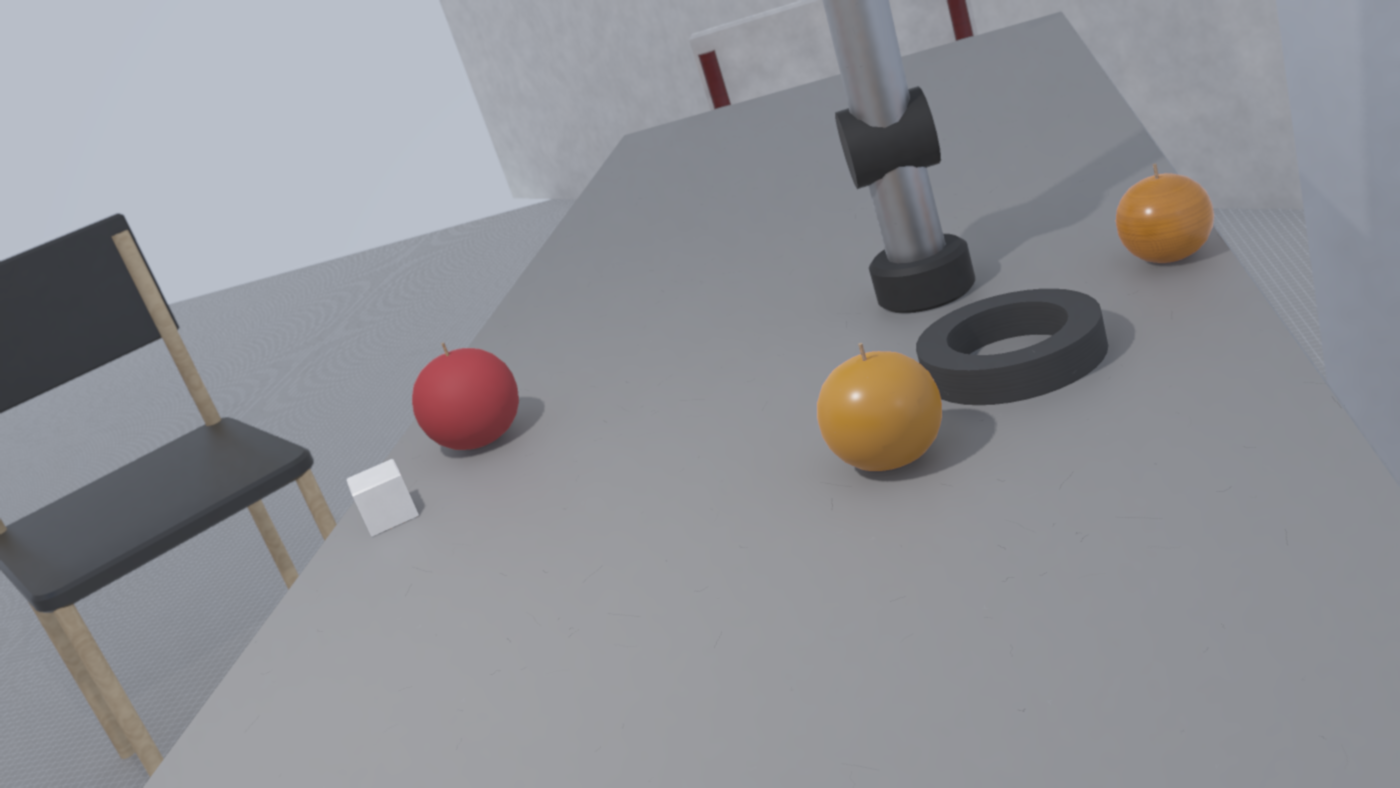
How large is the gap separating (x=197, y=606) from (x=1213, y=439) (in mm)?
2511

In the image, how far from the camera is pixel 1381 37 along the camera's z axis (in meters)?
1.346

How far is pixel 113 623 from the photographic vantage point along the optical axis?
2.818m

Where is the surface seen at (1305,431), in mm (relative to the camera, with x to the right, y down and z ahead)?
(303, 19, 655)

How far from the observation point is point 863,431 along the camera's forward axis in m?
0.717

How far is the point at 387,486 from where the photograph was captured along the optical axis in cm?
88.1

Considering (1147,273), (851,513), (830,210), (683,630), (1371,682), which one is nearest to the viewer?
(1371,682)

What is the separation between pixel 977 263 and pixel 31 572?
1.533 metres

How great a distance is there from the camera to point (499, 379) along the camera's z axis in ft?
3.114

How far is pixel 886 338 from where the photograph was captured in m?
0.927

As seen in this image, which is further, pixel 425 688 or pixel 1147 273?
pixel 1147 273

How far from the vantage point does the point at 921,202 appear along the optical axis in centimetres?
93.3

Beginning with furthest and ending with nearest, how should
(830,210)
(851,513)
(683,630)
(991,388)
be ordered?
(830,210), (991,388), (851,513), (683,630)

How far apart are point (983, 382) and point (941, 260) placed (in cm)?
18.0

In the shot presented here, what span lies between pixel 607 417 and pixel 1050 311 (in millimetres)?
321

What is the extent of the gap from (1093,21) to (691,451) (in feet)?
8.362

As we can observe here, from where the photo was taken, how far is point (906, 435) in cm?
71.7

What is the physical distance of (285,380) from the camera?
4.110 meters

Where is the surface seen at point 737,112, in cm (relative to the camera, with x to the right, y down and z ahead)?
(5.2, -39.1, 181.7)

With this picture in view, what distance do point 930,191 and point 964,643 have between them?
0.442 meters

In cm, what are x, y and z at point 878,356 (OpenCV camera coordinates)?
(10.0, -2.1, 73.6)

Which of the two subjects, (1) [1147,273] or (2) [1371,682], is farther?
(1) [1147,273]

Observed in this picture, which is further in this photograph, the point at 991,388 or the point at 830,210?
the point at 830,210
